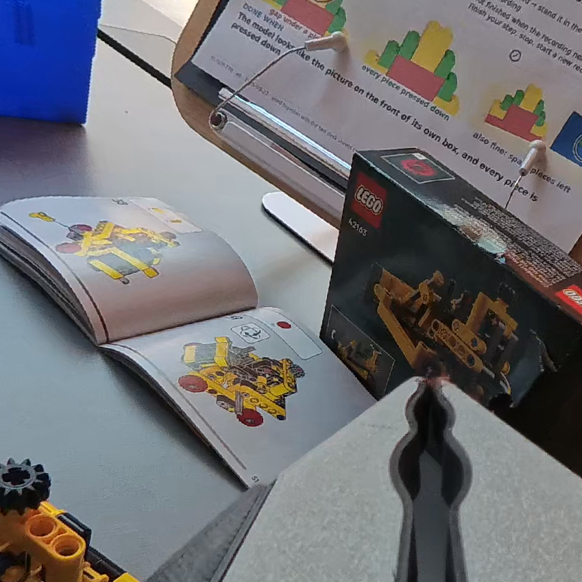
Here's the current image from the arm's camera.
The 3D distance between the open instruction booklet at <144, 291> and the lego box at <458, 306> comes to 17 cm.
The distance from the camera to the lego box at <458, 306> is 25 cm.
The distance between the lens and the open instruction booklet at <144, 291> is 33 cm.
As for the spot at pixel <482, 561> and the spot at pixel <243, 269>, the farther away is the spot at pixel <243, 269>.
